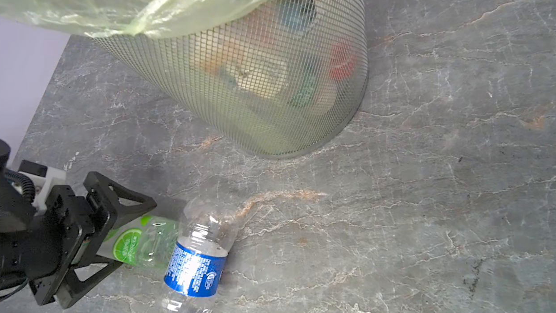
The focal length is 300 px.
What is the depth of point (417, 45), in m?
0.36
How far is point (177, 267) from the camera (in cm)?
31.0
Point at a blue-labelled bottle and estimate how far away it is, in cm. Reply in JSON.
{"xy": [207, 226], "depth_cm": 31.8}
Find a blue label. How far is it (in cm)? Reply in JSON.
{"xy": [192, 276], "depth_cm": 30.7}
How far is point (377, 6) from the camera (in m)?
0.40
